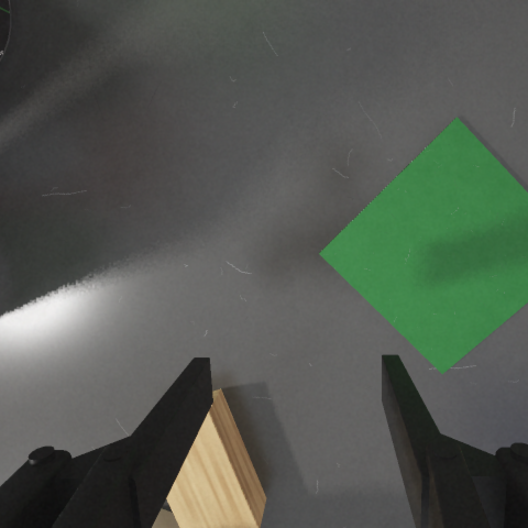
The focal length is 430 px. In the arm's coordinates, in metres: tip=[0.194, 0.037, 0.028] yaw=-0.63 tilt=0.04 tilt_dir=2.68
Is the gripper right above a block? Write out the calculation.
Block: at (218, 477)
Spot straight below the gripper: (310, 312)
Offset right in the image ≈ -0.045 m
Offset up in the image ≈ -0.075 m
Image right, in the arm's axes = (cos(yaw), sin(yaw)) = (cos(-0.63), sin(-0.63)) = (0.808, -0.589)
Image up, in the arm's axes = (-sin(yaw), cos(yaw)) = (0.589, 0.808)
Move = offset right × image right + offset up × image up = -0.045 × (0.808, -0.589) + (-0.075) × (0.589, 0.808) = (-0.081, -0.034) m
Target = tip + move = (0.194, 0.037) + (-0.081, -0.034) = (0.113, 0.003) m
Length of the move = √((-0.081)² + (-0.034)²) = 0.088 m
Lined up (within 0.02 m)? 0.088 ≥ 0.02, so no
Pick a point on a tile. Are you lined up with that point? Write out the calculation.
Tile: at (451, 248)
Spot straight below the gripper: (310, 312)
Offset right in the image ≈ 0.065 m
Offset up in the image ≈ 0.031 m
Image right, in the arm's axes = (cos(yaw), sin(yaw)) = (cos(-0.63), sin(-0.63)) = (0.808, -0.589)
Image up, in the arm's axes = (-sin(yaw), cos(yaw)) = (0.589, 0.808)
Move = offset right × image right + offset up × image up = 0.065 × (0.808, -0.589) + 0.031 × (0.589, 0.808) = (0.071, -0.013) m
Target = tip + move = (0.194, 0.037) + (0.071, -0.013) = (0.265, 0.024) m
Length of the move = √(0.071² + (-0.013)²) = 0.072 m
Lined up (within 0.02 m)? 0.072 ≥ 0.02, so no
